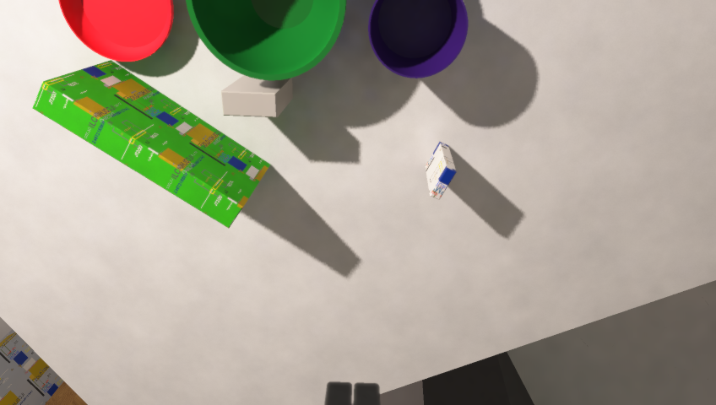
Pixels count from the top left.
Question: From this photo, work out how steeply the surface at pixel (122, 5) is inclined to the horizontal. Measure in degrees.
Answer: Around 0°.

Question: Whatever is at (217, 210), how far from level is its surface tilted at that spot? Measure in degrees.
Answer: Around 0°.

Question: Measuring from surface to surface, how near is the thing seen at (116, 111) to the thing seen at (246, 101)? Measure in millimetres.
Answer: Around 44 mm.

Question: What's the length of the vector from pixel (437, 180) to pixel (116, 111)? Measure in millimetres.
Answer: Around 260 mm.

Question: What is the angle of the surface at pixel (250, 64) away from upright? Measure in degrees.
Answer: Around 8°.

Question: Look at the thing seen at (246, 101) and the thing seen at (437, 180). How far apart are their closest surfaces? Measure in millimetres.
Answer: Around 138 mm.

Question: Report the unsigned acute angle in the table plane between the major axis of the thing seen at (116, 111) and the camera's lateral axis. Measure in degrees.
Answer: Around 35°.

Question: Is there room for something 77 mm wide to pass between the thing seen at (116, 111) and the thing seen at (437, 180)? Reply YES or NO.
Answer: YES.

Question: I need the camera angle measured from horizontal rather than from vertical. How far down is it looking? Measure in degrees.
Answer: Around 64°.

